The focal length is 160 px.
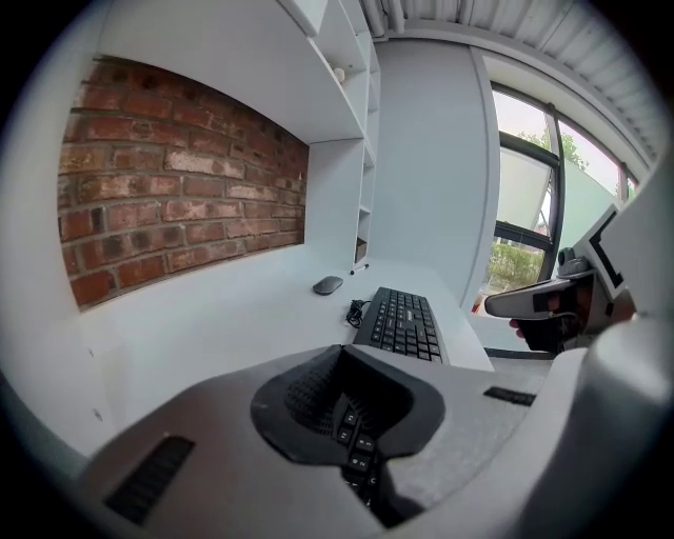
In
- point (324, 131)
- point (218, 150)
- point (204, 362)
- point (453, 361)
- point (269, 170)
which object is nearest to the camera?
point (204, 362)

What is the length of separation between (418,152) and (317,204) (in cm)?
83.7

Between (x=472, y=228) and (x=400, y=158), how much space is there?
0.68m

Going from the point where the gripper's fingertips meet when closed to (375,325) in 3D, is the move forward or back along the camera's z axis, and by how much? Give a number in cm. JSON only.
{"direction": "forward", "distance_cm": 15.6}

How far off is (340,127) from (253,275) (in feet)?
1.80

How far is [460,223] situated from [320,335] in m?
1.15

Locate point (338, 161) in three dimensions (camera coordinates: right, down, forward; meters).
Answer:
(-0.001, -0.399, 0.531)

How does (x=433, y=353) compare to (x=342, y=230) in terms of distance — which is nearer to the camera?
(x=433, y=353)

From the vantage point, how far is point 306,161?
0.68 meters

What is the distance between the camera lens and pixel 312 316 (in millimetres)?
316

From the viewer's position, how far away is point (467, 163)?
0.78m

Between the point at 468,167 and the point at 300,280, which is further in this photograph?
the point at 468,167

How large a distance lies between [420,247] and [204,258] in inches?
45.52

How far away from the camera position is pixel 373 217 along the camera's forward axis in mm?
1068

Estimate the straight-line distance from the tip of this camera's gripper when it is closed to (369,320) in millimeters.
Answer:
183

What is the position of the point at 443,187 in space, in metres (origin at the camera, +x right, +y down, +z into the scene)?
(0.693, -0.529, 0.874)

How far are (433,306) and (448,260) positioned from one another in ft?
2.67

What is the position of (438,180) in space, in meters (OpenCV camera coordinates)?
(0.657, -0.577, 0.871)

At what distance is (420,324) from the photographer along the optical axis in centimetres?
27.9

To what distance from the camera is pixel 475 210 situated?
0.85 metres

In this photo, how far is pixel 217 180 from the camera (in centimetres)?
33.6

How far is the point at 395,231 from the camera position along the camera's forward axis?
105.0cm

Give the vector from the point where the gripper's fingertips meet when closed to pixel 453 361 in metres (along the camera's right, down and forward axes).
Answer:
(0.182, 0.103, 0.098)

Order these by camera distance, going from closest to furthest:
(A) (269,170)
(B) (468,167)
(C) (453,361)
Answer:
(C) (453,361), (A) (269,170), (B) (468,167)

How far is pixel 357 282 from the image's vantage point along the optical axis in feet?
1.69

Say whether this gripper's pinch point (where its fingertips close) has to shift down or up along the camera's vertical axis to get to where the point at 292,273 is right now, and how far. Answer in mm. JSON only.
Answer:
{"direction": "up", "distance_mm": 35}

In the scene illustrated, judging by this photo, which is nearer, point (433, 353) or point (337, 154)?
point (433, 353)
